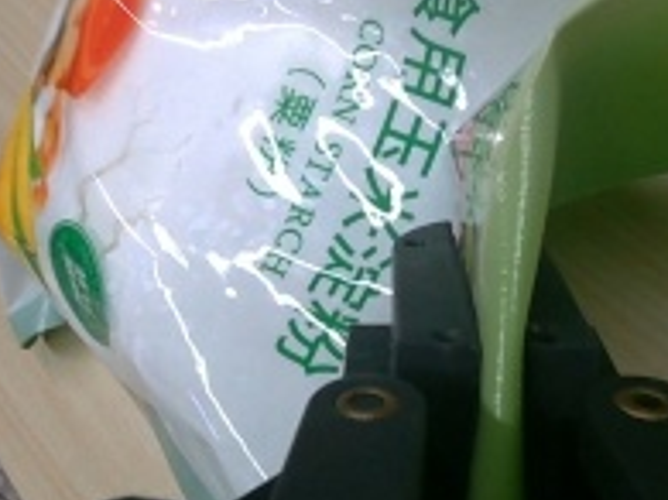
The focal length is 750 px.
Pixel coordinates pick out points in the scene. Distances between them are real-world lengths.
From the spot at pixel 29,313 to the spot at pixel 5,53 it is 9.7cm.
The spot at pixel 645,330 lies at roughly 14.4cm from the camera.
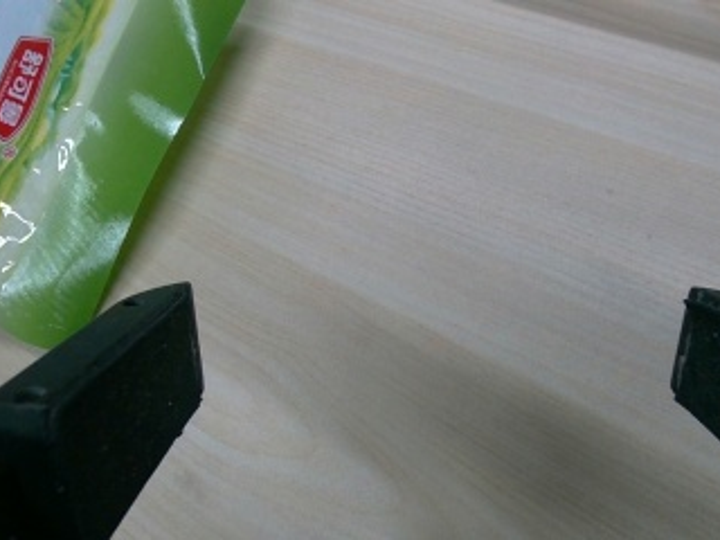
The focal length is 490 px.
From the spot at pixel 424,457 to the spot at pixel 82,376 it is 10.2cm.
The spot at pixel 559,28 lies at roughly 17.0cm from the camera.
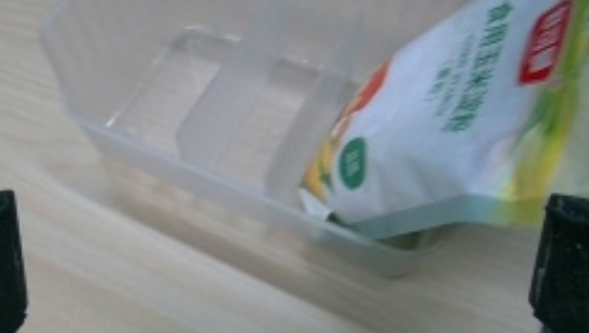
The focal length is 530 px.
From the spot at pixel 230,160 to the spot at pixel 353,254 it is 10.1cm.
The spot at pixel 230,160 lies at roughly 33.5cm from the camera.
